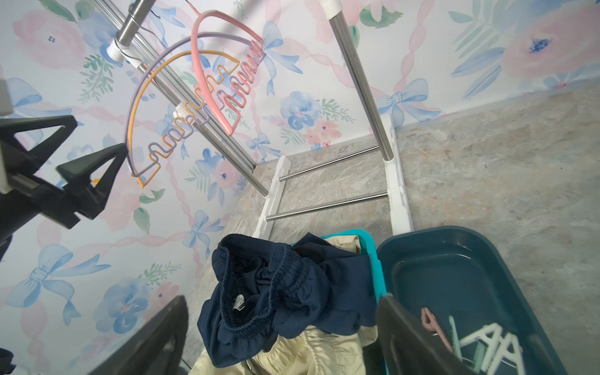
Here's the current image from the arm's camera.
From the tips of the fingers, how far is it to the dark tray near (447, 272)? Round it.
15 inches
